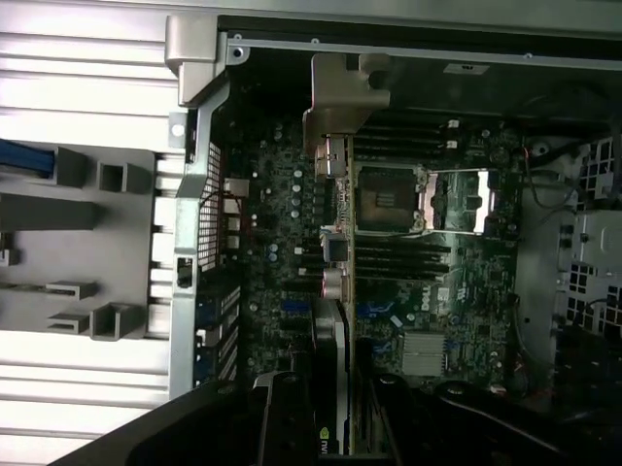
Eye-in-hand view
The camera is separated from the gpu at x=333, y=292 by 6.1 inches.
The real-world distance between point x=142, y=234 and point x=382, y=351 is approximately 11.3 inches.
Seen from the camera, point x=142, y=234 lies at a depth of 16.4 inches.
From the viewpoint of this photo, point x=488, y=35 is 9.7 inches away.
